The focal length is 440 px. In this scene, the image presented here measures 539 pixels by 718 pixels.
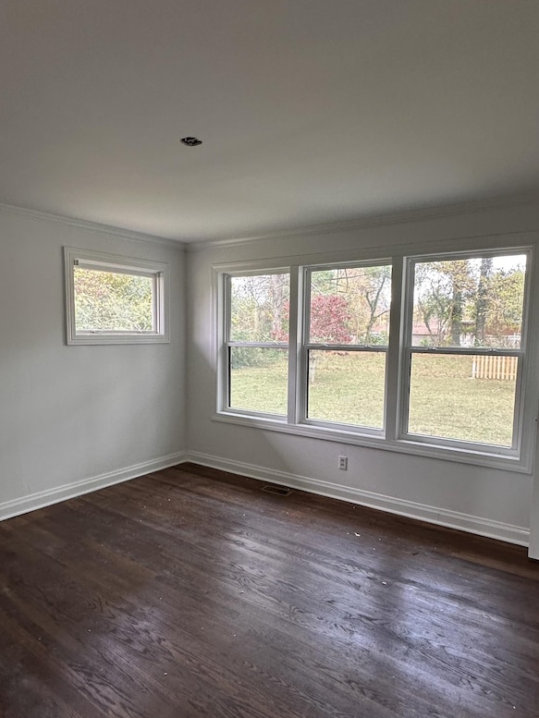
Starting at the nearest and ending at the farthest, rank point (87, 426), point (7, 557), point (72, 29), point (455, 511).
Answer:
point (72, 29), point (7, 557), point (455, 511), point (87, 426)

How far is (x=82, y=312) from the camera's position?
395 cm

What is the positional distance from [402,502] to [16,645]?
9.19ft

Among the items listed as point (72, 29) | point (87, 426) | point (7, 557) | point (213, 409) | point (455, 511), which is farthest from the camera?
point (213, 409)

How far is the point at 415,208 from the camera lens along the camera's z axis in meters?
3.35

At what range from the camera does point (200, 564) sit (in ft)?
9.08

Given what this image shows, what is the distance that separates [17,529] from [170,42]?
130 inches

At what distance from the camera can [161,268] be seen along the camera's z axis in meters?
4.59

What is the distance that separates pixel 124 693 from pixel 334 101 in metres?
2.55

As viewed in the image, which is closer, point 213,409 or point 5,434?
point 5,434

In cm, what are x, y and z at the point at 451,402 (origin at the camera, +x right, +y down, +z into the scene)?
(143, 34, 347)

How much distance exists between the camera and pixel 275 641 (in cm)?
208

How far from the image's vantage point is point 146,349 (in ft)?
14.8

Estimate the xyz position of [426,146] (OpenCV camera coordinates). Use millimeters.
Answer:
(773, -1045, 2215)

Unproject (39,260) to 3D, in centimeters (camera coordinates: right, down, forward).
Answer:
(-187, -80, 355)

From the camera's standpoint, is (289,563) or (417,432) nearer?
(289,563)

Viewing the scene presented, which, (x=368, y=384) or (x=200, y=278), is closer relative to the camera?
(x=368, y=384)

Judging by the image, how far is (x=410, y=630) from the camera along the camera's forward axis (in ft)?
7.19

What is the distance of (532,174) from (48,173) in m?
2.86

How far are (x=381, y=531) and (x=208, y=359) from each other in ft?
8.17

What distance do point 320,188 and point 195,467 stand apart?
10.5ft

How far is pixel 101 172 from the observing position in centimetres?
258

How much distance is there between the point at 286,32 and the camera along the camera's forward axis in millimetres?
1373
